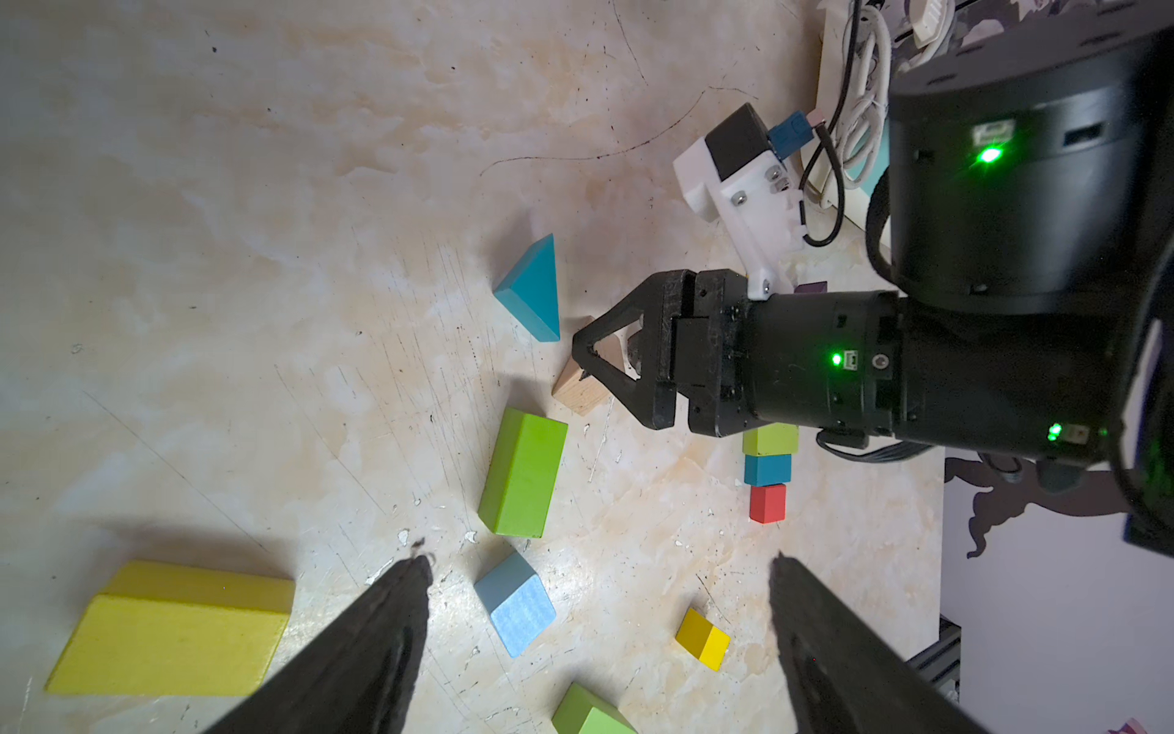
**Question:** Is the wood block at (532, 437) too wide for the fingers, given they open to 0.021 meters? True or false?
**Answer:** true

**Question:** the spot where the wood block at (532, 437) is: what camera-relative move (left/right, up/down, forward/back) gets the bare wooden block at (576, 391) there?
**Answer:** 0.023 meters to the left / 0.019 meters down / 0.046 meters back

